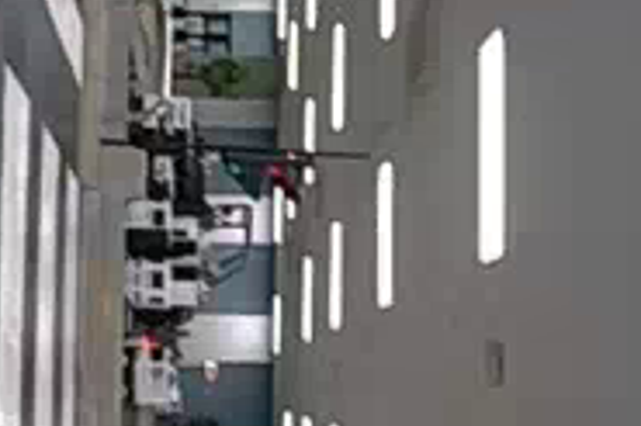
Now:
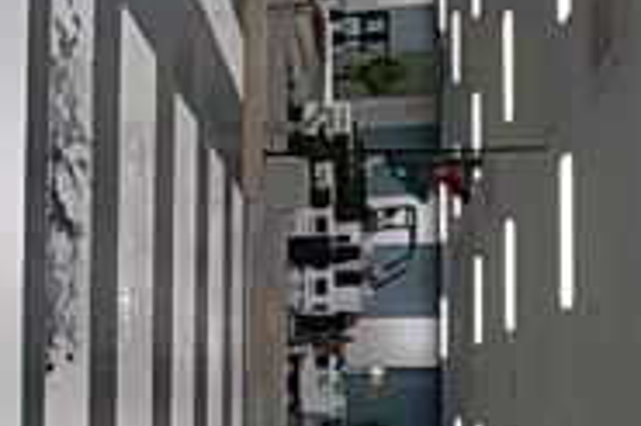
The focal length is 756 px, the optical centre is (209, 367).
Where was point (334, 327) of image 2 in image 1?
[169, 320]
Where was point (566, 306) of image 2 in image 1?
[383, 306]
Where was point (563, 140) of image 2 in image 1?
[384, 149]
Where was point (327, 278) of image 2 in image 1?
[163, 272]
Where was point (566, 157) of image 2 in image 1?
[386, 165]
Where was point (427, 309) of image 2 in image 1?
[261, 307]
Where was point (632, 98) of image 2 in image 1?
[442, 114]
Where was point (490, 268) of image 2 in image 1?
[318, 268]
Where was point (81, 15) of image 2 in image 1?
out of view
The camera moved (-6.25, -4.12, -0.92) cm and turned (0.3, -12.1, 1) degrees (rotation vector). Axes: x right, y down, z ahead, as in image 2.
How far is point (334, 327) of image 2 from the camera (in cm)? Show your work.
Match in image 1: (169, 320)
Lens distortion: small
With the camera's turn undone = (169, 320) rotated by (-0.3, 12.1, -1) degrees = (329, 323)
Parallax in x = 329 - 334 = -5 px, too small to triangulate
Estimated depth ≈ 1041.8 cm
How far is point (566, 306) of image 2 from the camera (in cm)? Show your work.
Match in image 1: (383, 306)
Lens distortion: small
With the camera's turn undone = (383, 306) rotated by (-0.3, 12.1, -1) degrees = (561, 301)
Parallax in x = 561 - 566 = -5 px, too small to triangulate
Estimated depth ≈ 618.4 cm
